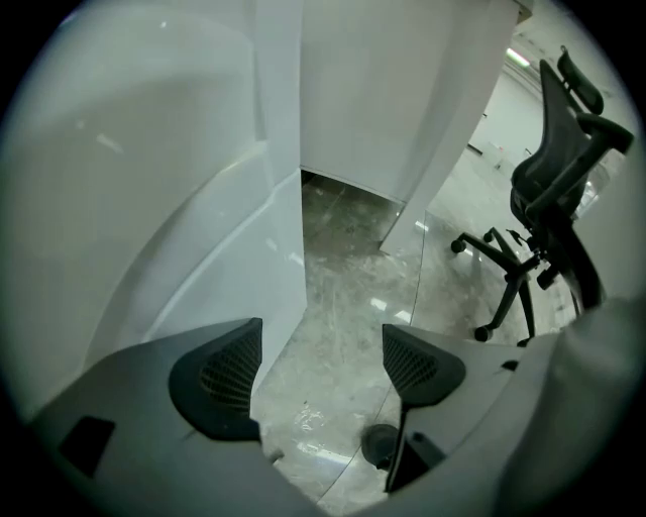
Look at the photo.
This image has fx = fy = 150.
Tell me how far into the scene the point at [354, 306] sits, measured from the camera. Measure in inches. Digits only.

17.0

Tell me how far into the scene the floor at [343, 283] sits, measured from the camera. Measure in inches. Digits only.

18.4

Tell me how far into the scene the point at [373, 179] sits, measured from the camera. Measure in inches. Digits only.

15.3

Tell me how far into the scene the point at [328, 191] sits, measured from the camera. Measure in inches. Digits only.

27.6

